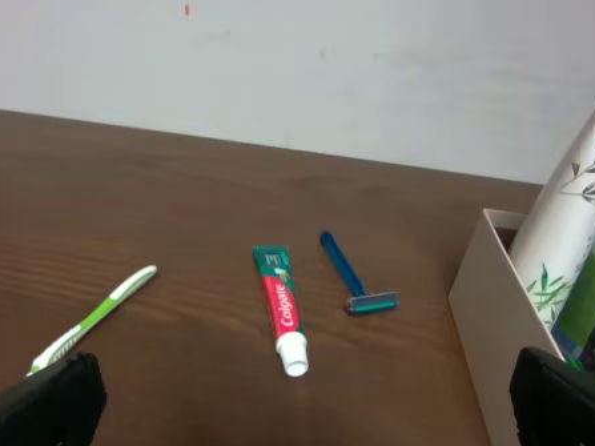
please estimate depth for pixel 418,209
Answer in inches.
20.1 in

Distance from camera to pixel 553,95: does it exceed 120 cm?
no

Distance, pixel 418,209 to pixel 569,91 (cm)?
25.3 cm

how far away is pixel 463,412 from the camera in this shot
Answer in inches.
11.2 in

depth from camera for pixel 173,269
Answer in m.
0.375 m

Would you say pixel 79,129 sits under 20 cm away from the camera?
no

